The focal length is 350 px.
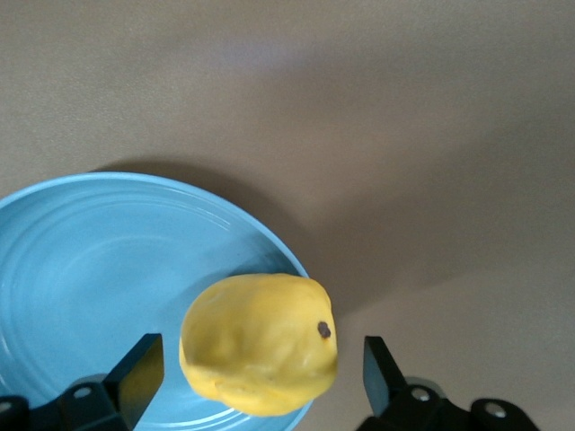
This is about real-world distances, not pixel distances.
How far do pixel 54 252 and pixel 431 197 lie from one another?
0.667ft

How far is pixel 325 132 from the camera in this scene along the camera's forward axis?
171 millimetres

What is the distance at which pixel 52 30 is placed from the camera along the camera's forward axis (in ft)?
0.499

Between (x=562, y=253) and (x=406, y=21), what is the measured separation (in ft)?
0.513

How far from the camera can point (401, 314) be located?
0.208 metres

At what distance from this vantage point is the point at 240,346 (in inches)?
5.43

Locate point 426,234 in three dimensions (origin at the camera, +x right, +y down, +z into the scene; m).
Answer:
(0.075, 0.010, 0.191)

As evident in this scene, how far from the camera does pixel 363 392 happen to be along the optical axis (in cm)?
22.8

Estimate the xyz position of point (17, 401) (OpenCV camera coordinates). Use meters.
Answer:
(-0.081, 0.055, 0.103)

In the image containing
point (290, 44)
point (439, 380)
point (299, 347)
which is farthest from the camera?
point (439, 380)

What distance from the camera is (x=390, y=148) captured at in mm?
175

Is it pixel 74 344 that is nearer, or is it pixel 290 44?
pixel 290 44

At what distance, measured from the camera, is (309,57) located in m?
0.159

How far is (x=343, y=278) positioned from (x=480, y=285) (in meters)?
0.082

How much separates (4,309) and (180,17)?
0.602 feet

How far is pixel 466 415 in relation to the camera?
10.1 cm

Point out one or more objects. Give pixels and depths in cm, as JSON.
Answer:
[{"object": "potato", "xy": [260, 344], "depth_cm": 13.6}]

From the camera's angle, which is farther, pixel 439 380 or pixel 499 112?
pixel 439 380
